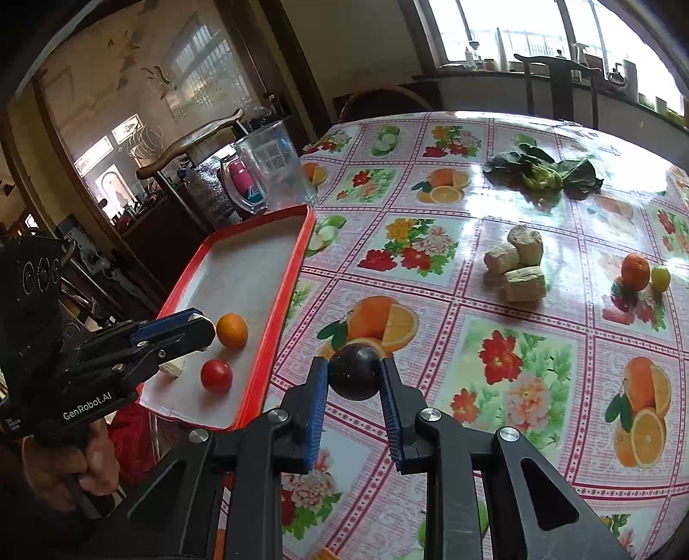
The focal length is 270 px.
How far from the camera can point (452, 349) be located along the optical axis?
18.3 centimetres

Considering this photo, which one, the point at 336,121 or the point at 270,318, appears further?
the point at 336,121

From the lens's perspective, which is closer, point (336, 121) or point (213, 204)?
point (213, 204)

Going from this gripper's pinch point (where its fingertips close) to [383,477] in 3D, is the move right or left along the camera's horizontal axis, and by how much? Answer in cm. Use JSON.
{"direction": "right", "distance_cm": 1.9}

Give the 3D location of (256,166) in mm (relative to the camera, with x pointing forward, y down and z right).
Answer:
(328, -186, -136)

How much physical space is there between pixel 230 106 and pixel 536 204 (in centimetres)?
160.8

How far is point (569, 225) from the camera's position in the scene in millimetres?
214

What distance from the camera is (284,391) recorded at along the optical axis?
0.20 metres

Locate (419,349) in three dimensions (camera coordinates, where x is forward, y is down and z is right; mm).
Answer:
(192, 40, 51)

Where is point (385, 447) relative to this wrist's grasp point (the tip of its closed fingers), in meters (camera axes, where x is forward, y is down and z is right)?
(0.023, 0.062, 0.021)

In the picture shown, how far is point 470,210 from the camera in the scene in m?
0.28

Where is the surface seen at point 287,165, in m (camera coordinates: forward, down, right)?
(0.337, -0.186, -0.092)

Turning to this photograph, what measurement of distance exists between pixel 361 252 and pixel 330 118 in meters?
1.77

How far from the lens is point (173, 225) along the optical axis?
982 mm

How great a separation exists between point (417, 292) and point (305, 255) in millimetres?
150

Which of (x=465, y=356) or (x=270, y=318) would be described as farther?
(x=270, y=318)

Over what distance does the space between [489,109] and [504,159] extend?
125.0 centimetres

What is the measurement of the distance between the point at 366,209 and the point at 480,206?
0.15m

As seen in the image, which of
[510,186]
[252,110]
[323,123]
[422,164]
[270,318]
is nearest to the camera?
[270,318]

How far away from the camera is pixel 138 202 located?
37.10 inches

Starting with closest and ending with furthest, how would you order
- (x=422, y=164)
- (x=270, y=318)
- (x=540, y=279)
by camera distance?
(x=540, y=279) < (x=270, y=318) < (x=422, y=164)

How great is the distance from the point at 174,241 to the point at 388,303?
119.0cm

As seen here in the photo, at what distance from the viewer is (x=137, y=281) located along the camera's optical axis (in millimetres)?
962

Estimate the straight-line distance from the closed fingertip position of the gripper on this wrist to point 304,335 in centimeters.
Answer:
11.6

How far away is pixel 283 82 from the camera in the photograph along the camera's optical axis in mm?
1181

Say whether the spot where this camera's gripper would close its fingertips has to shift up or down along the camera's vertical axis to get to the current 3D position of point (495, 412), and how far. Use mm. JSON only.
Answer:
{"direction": "down", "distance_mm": 39}

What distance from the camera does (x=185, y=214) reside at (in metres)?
0.65
